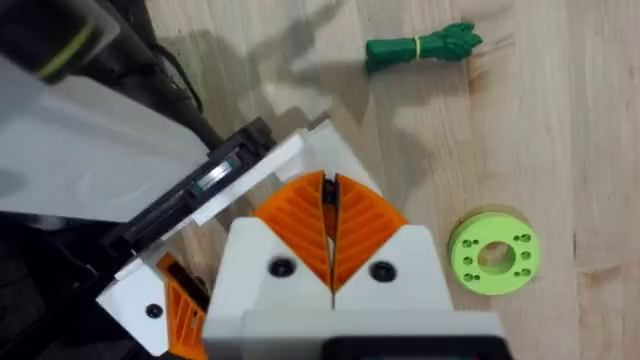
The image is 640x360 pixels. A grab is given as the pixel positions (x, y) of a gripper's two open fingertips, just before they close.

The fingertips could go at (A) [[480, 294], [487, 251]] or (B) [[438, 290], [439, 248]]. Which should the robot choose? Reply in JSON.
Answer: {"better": "A", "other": "slips"}

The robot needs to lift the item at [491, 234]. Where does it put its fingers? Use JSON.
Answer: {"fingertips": [[492, 246], [533, 218]]}

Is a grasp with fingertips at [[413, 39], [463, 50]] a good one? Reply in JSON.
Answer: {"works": false, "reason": "too_narrow"}

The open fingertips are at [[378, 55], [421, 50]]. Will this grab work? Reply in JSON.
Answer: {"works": false, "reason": "too_narrow"}

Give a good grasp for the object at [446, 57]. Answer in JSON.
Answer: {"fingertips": [[418, 23], [421, 71]]}

